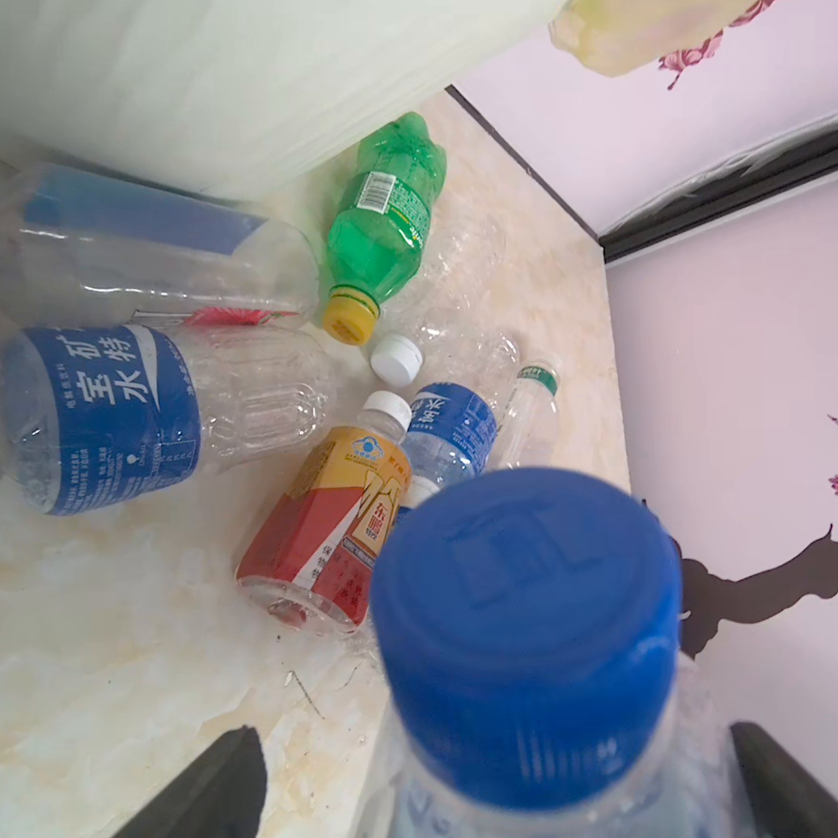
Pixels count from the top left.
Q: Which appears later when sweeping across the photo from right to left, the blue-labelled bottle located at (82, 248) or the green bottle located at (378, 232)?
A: the blue-labelled bottle
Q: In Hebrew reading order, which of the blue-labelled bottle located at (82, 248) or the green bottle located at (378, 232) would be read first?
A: the green bottle
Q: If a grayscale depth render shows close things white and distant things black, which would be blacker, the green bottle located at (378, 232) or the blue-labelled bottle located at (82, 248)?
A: the green bottle
